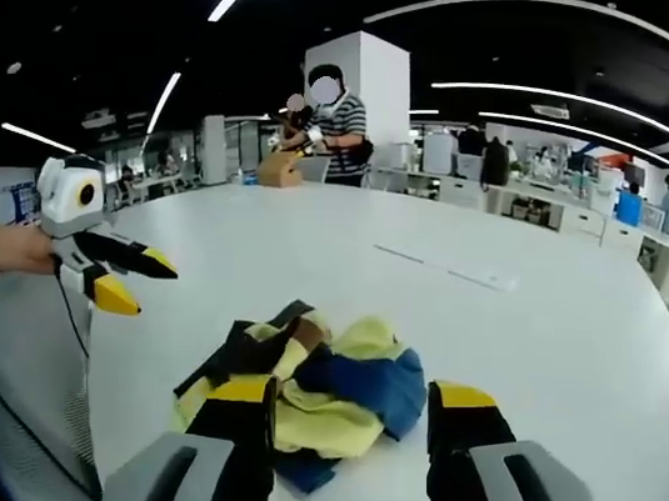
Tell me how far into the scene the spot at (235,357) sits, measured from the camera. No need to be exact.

~0.19 m.

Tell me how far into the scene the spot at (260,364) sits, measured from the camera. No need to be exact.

~0.19 m.

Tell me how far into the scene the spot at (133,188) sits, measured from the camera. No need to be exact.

~3.89 m.

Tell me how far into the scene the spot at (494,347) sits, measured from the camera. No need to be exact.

~0.25 m.

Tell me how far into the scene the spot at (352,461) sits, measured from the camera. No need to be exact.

~0.15 m.

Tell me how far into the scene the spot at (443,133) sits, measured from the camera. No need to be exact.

~2.16 m.

